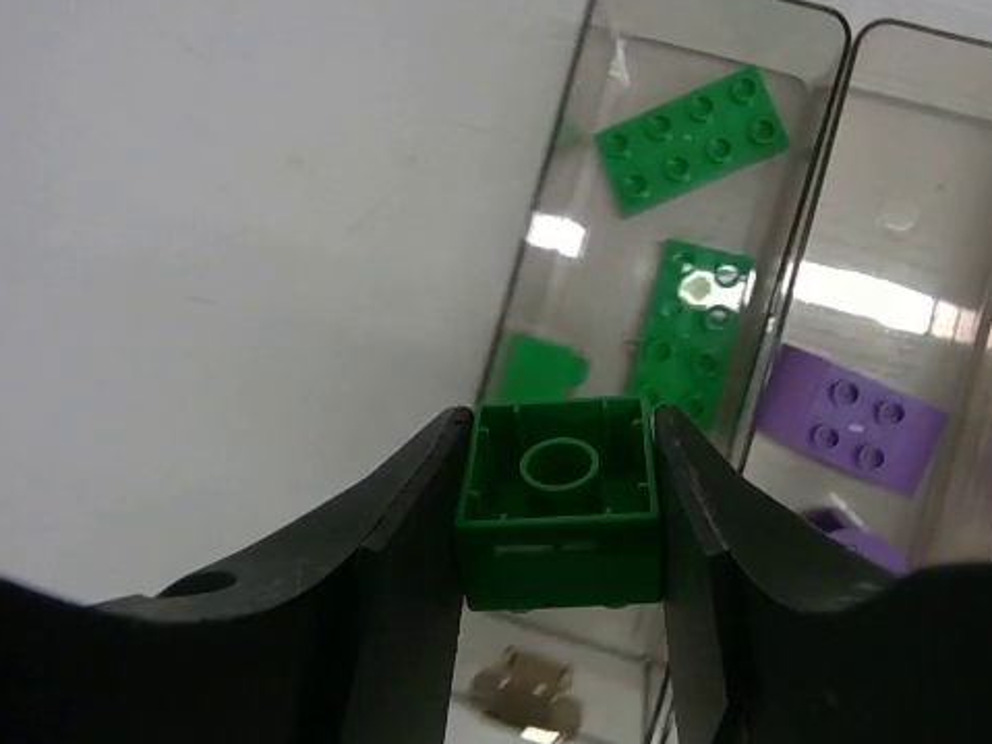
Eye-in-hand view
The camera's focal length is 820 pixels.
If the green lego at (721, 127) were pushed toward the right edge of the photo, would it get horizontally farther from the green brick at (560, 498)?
yes
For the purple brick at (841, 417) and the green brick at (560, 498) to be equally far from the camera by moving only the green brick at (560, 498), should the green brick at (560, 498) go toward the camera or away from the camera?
away from the camera
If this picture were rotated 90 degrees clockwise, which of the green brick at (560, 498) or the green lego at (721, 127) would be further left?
the green brick
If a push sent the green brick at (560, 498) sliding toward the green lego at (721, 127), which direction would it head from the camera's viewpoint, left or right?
right
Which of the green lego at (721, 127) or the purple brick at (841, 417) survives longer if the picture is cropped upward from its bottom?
the green lego
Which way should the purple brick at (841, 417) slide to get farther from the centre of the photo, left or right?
right
